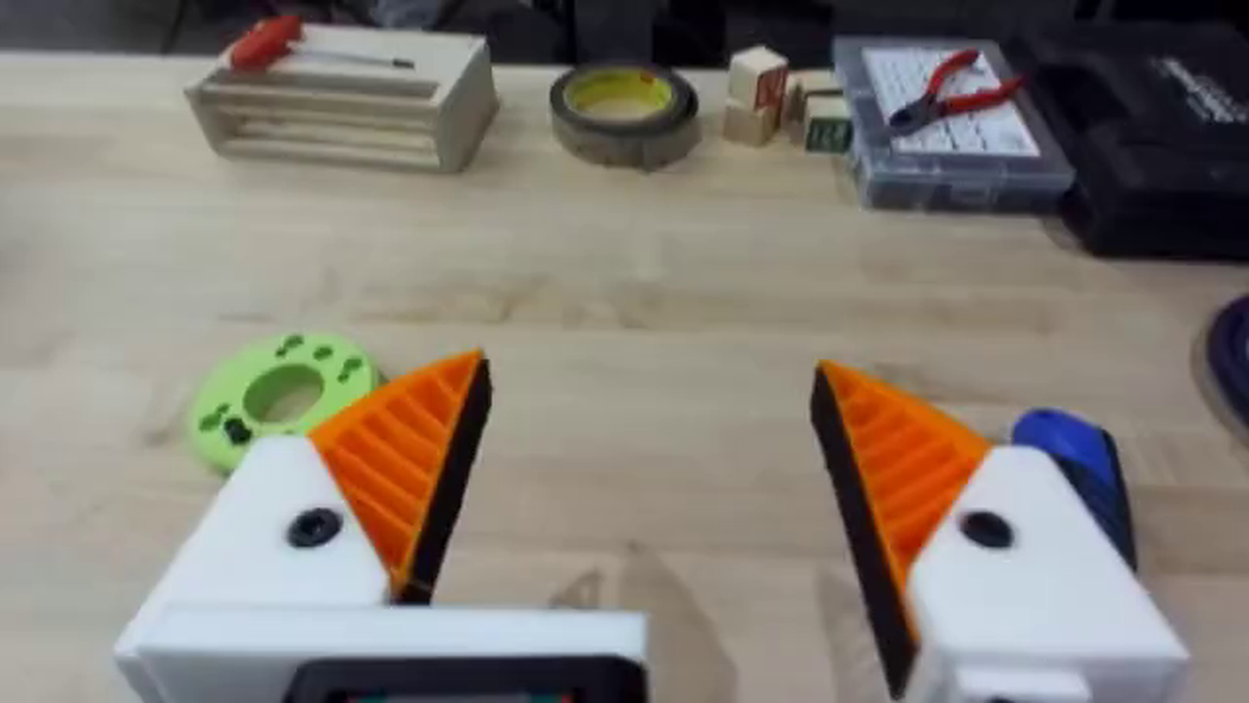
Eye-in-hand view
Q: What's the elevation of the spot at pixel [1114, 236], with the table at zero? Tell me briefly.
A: The spot at pixel [1114, 236] is 1.9 centimetres above the table.
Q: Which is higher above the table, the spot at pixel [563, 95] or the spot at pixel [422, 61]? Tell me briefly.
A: The one that's higher is the spot at pixel [422, 61].
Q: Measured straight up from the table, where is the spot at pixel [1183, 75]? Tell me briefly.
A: Relative to the table, the height of the spot at pixel [1183, 75] is 6.0 centimetres.
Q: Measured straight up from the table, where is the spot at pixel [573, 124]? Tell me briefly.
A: Relative to the table, the height of the spot at pixel [573, 124] is 2.5 centimetres.
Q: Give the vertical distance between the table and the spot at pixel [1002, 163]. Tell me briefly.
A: The spot at pixel [1002, 163] is 3.5 centimetres above the table.
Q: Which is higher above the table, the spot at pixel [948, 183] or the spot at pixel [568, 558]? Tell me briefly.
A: The one that's higher is the spot at pixel [948, 183].
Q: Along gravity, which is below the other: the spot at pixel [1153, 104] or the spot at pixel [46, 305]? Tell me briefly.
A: The one that's lower is the spot at pixel [46, 305].
